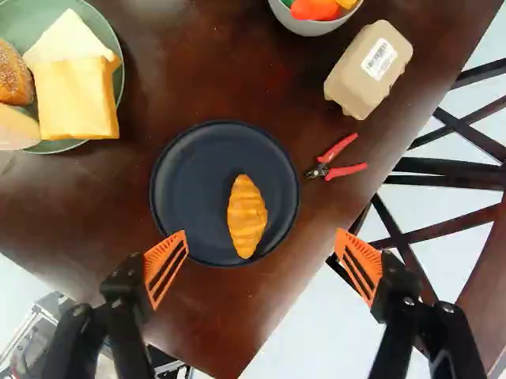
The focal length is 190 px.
Operator: Suppose this photo were printed on window glass so it reads correctly from indoors. Seen from indoors, is the bread slice @ (x=67, y=39) to the left or right of the croissant @ (x=247, y=213)?
Robot: Left
Operator: Scanning the image from right to left, is the croissant @ (x=247, y=213) passed before the white barcode label @ (x=380, y=58)?
Robot: No
Operator: After a quarter turn clockwise, is the white barcode label @ (x=380, y=58) below or above the bread slice @ (x=67, y=39)?
Robot: Below
